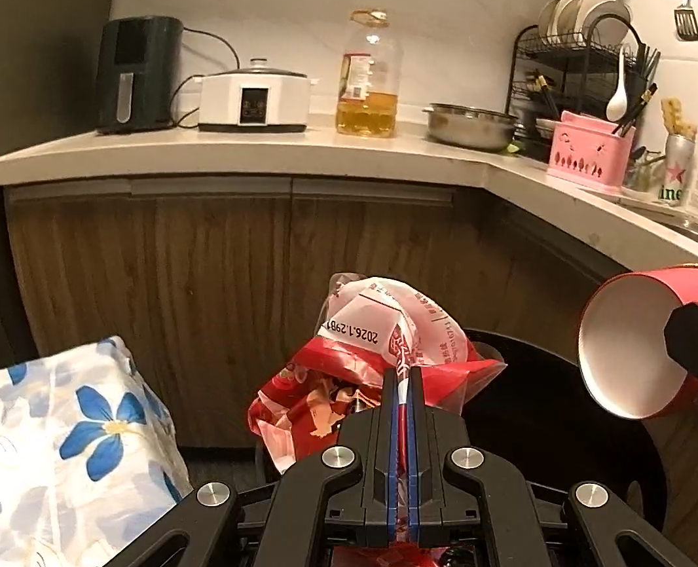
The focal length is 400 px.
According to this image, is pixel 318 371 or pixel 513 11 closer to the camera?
pixel 318 371

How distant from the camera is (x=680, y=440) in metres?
0.271

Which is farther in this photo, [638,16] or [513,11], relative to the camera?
[513,11]

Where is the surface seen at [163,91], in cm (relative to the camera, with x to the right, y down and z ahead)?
(-48.3, -47.3, 84.7)

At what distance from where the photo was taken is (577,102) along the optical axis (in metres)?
0.840

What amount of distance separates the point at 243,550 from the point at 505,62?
1406 millimetres

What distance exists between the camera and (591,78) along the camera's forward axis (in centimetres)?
95.8

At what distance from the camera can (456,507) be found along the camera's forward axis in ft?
0.225

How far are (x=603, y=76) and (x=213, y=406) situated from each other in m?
1.401

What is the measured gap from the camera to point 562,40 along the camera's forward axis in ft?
2.767

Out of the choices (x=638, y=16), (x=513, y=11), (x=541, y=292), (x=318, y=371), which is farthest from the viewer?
(x=513, y=11)

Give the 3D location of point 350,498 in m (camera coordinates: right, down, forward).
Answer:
(-0.001, 0.044, 0.074)

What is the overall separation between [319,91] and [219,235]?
2.090 ft

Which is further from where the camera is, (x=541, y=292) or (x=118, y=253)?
(x=118, y=253)

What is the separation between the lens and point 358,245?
718mm

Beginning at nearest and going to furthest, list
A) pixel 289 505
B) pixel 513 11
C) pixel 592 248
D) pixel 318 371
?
1. pixel 289 505
2. pixel 318 371
3. pixel 592 248
4. pixel 513 11

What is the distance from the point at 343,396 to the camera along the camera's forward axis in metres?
0.132

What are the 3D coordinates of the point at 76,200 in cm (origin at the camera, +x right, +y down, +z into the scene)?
(-50.5, -14.6, 59.4)

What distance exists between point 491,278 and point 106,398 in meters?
0.630

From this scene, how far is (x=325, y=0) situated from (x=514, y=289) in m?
0.978

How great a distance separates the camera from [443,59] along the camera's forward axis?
1083 mm

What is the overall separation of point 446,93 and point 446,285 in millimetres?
706

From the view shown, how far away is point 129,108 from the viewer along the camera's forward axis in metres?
0.771
